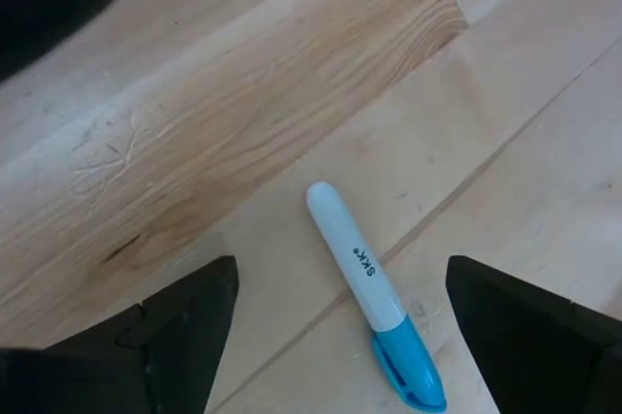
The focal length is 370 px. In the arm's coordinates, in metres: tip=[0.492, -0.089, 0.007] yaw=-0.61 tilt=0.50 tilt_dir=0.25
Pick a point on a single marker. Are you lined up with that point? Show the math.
Single marker: at (361, 270)
Going straight down, the gripper lands at: (331, 270)
Offset right in the picture ≈ 0.008 m
Offset up in the picture ≈ 0.001 m
Picture right, in the arm's axes = (cos(yaw), sin(yaw)) = (cos(-0.61), sin(-0.61)) = (0.820, -0.573)
Picture up, in the arm's axes = (-sin(yaw), cos(yaw)) = (0.573, 0.820)
Move = offset right · picture right + offset up · picture up = 0.008 · (0.820, -0.573) + 0.001 · (0.573, 0.820) = (0.007, -0.004) m
Target = tip + move = (0.492, -0.089) + (0.007, -0.004) = (0.499, -0.093) m
Length of the move = √(0.007² + (-0.004)²) = 0.008 m
Lined up (within 0.02 m)? 0.008 < 0.02, so yes
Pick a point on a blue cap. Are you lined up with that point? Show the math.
Blue cap: at (408, 362)
Going straight down, the gripper lands at: (331, 270)
Offset right in the picture ≈ 0.025 m
Offset up in the picture ≈ -0.030 m
Picture right, in the arm's axes = (cos(yaw), sin(yaw)) = (cos(-0.61), sin(-0.61)) = (0.820, -0.573)
Picture up, in the arm's axes = (-sin(yaw), cos(yaw)) = (0.573, 0.820)
Move = offset right · picture right + offset up · picture up = 0.025 · (0.820, -0.573) + (-0.030) · (0.573, 0.820) = (0.003, -0.039) m
Target = tip + move = (0.492, -0.089) + (0.003, -0.039) = (0.495, -0.128) m
Length of the move = √(0.003² + (-0.039)²) = 0.039 m
Lined up (within 0.02 m)? 0.039 ≥ 0.02, so no
